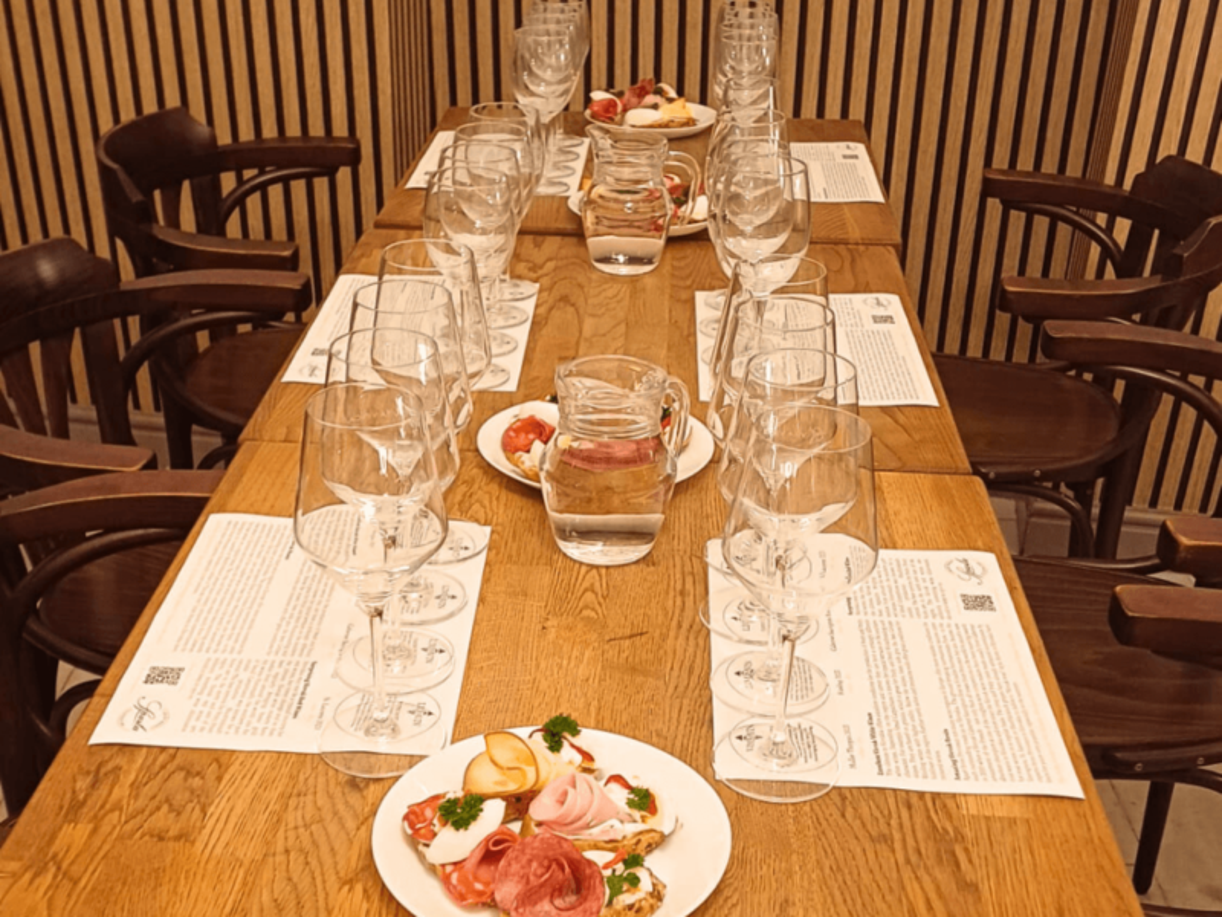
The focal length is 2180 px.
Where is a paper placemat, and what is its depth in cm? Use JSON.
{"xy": [260, 648], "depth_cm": 140.6}
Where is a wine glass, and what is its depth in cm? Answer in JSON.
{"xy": [796, 576], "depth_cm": 126.6}
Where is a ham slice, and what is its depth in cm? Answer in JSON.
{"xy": [573, 804], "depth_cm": 120.7}
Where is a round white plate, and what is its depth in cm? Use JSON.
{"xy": [509, 414], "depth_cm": 170.3}
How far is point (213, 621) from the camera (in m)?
1.43
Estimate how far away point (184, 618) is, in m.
1.43
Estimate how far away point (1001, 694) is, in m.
1.38
